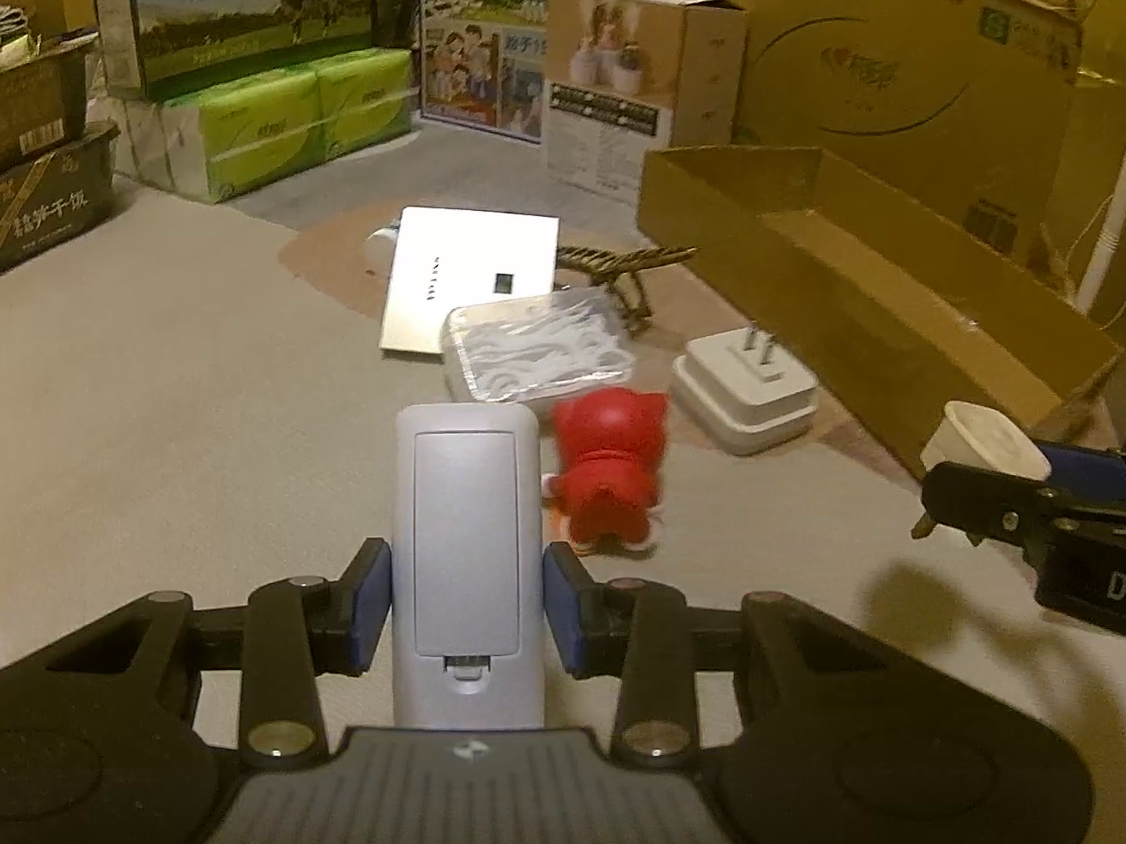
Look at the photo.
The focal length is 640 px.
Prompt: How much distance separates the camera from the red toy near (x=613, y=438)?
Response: I'd say 24.5 centimetres.

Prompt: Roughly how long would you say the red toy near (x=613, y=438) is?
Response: I make the red toy near (x=613, y=438) about 6.3 centimetres.

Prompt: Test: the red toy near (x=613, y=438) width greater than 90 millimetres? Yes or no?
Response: no

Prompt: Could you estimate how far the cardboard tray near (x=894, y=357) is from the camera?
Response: The depth is 27.2 centimetres.

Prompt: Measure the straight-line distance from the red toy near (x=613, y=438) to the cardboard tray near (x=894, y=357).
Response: Somewhere around 16.6 centimetres.

